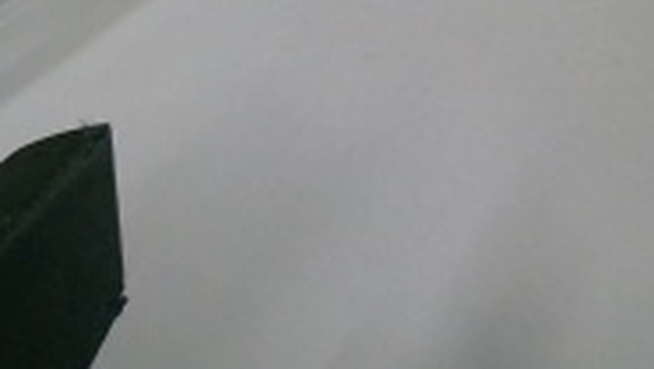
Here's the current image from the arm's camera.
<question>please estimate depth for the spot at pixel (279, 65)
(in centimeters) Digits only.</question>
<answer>20.0</answer>
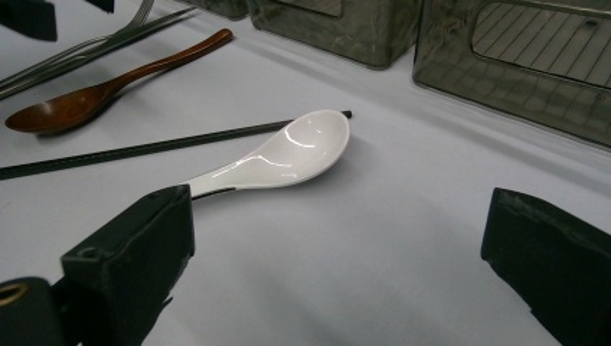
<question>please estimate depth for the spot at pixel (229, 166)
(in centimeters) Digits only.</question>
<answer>17.3</answer>
